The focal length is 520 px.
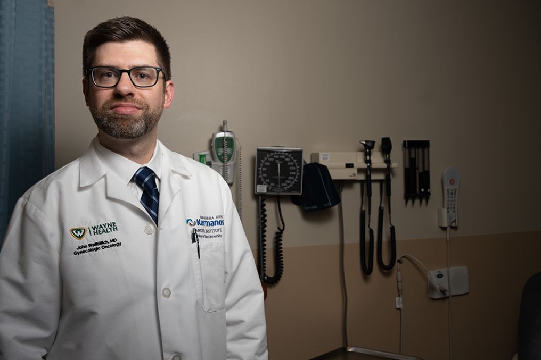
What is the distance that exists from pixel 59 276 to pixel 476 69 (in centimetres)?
231

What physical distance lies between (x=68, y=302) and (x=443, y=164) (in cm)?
194

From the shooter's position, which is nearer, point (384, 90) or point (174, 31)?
point (174, 31)

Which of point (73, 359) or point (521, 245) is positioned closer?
point (73, 359)

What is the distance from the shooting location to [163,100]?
1.40 metres

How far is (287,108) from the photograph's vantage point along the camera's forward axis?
2140 mm

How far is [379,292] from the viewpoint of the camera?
2368 millimetres

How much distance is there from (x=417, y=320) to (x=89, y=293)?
173 cm

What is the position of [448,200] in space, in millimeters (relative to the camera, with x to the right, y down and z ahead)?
(866, 99, 2562)

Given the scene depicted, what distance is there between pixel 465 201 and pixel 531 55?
0.94m

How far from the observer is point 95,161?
4.40 ft

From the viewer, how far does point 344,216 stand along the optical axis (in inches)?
89.5

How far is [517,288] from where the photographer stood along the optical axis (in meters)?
2.82

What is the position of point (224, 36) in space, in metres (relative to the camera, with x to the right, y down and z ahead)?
(-0.17, -0.55, 2.02)

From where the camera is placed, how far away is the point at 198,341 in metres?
1.28

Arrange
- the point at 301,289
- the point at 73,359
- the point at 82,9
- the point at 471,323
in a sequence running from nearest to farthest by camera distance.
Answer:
the point at 73,359
the point at 82,9
the point at 301,289
the point at 471,323

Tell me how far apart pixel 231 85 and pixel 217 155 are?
0.96ft

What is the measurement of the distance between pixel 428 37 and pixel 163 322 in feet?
6.45

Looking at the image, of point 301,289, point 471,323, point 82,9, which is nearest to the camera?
point 82,9

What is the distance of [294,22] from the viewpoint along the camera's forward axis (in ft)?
7.13

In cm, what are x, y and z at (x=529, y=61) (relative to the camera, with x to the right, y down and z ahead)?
(142, -65, 290)

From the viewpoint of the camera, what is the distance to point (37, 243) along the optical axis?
3.91 feet
